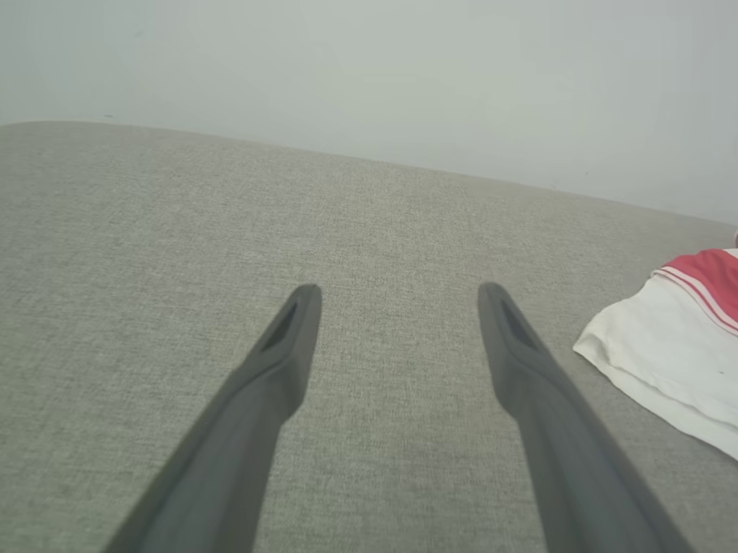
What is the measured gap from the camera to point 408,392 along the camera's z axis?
0.184 m

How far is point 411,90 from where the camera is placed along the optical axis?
1.671ft

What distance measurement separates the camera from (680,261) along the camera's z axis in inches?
10.95

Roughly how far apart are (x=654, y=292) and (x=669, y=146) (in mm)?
405

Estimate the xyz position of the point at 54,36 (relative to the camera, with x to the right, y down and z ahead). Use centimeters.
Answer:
(-39.0, -29.9, 50.7)

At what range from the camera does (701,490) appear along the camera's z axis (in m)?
0.158

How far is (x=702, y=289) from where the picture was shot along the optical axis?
253mm

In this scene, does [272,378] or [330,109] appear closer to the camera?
[272,378]

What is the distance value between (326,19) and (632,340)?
1.552 ft

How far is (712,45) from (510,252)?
17.96 inches

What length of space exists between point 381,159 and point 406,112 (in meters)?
0.076

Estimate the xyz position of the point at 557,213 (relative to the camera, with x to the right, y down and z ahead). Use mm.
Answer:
(173, -58, 349)

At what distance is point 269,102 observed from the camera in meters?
0.537

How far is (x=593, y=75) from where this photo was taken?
1.556 feet

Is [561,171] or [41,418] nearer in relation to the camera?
[41,418]

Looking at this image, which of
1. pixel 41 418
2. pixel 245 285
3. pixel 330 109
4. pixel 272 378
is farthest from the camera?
pixel 330 109

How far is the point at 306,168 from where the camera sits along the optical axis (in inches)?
14.02

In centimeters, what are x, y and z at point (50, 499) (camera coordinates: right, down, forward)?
(-10.9, 7.7, 14.4)

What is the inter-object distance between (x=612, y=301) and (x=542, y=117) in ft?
1.183

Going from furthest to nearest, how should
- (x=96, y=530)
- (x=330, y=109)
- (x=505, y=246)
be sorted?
(x=330, y=109) → (x=505, y=246) → (x=96, y=530)

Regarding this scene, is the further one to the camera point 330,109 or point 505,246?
point 330,109

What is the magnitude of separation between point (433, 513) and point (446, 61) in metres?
0.498

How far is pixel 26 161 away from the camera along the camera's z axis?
31.9 centimetres
